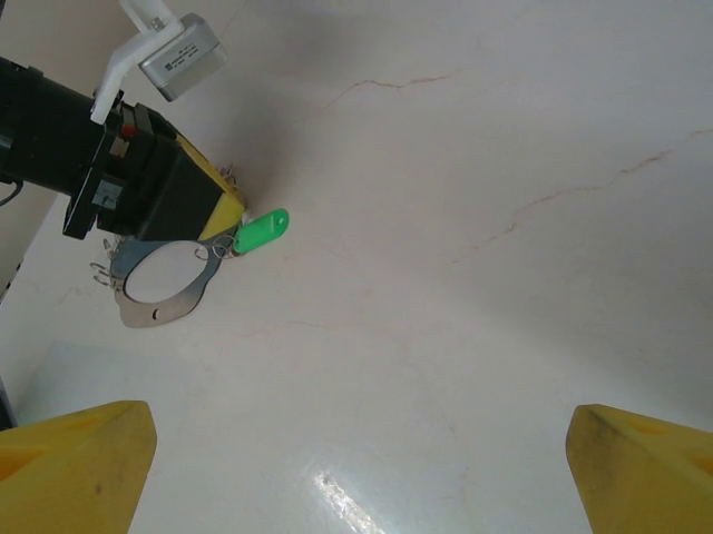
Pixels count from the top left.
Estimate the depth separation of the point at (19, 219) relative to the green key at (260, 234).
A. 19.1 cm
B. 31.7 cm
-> B. 31.7 cm
